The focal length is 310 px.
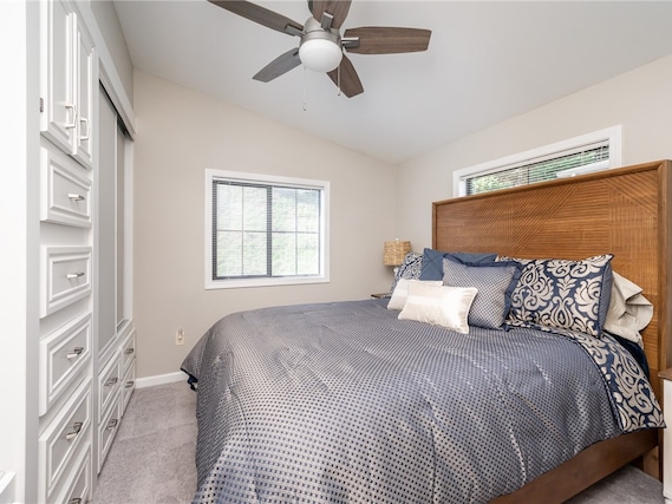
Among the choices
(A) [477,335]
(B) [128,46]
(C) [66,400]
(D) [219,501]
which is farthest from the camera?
(B) [128,46]

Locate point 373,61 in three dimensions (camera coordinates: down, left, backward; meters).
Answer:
(-1.39, -0.28, -2.29)

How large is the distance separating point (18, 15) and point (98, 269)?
120cm

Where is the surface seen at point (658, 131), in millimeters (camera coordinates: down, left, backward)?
(-687, -1841, -1779)

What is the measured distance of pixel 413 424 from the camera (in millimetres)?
992

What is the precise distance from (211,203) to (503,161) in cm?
275

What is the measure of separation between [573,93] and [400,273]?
180cm

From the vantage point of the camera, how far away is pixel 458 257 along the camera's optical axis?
2.43m

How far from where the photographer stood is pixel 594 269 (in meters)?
1.75

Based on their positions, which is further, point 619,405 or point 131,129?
point 131,129

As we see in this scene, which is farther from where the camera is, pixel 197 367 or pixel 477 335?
pixel 197 367

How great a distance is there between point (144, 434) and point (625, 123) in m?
3.67

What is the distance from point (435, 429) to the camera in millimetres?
1014

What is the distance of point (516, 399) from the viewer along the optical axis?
3.91 feet

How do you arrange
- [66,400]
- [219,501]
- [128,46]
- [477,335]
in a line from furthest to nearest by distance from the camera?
[128,46], [477,335], [66,400], [219,501]

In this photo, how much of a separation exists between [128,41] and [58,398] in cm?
266

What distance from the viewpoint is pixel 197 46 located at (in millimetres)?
2464

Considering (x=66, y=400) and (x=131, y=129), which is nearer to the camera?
(x=66, y=400)

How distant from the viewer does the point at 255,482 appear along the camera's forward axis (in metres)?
0.81

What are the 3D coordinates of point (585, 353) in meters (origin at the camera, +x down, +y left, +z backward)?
(0.49, -1.19, -1.49)

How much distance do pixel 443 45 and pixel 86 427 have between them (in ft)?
9.53

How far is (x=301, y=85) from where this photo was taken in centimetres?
271

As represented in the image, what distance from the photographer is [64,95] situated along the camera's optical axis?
1233mm
